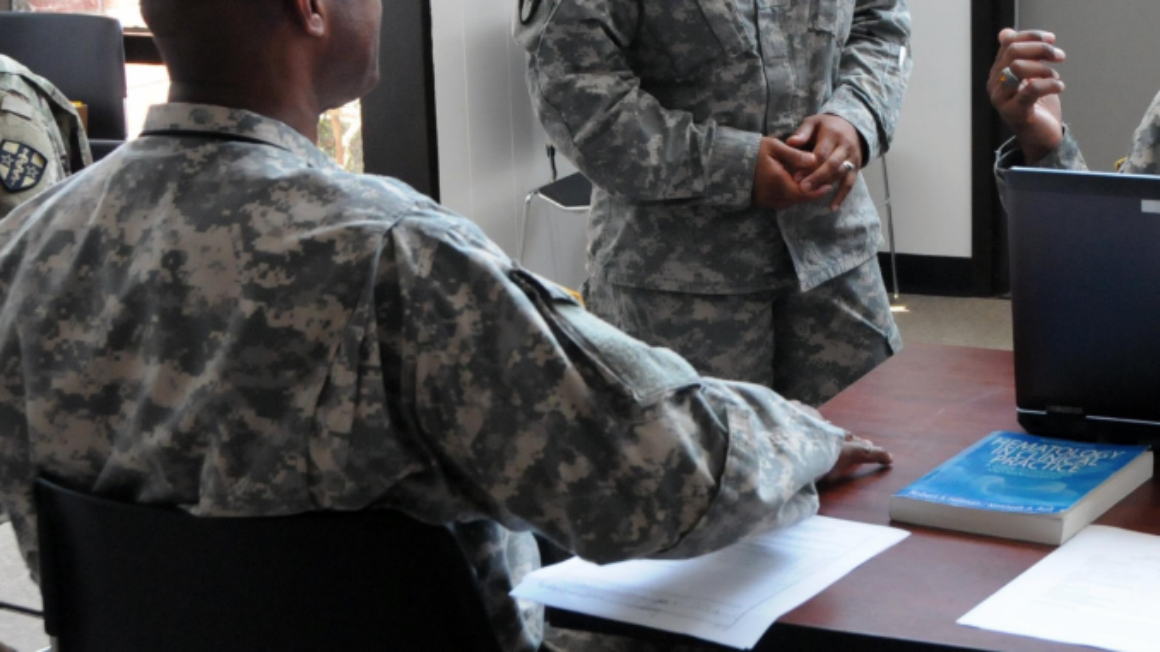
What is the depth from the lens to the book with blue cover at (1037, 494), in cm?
157.7
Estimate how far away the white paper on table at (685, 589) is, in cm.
143.5
